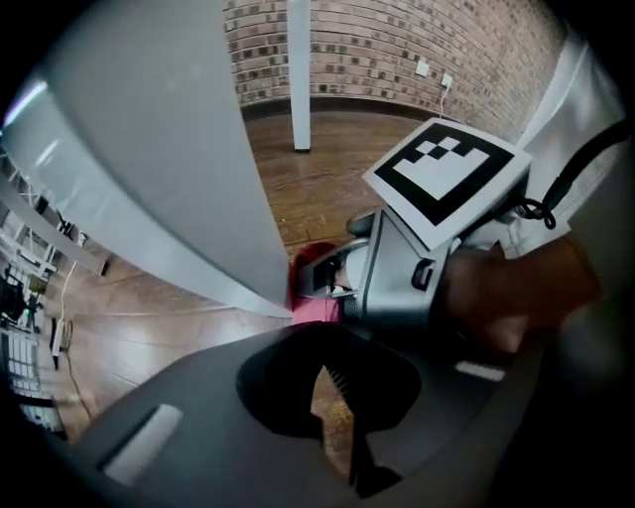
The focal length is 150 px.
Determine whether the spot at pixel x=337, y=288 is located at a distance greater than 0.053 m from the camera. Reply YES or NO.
YES
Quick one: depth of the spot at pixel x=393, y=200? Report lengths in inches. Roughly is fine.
Somewhere near 3 in.
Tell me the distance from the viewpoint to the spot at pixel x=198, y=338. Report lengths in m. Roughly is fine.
Its depth is about 0.21 m.
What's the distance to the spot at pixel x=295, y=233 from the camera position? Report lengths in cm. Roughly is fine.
31 cm from the camera.
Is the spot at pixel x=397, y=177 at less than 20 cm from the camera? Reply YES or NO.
YES
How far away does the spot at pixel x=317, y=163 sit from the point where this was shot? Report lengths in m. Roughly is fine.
Around 0.43 m.
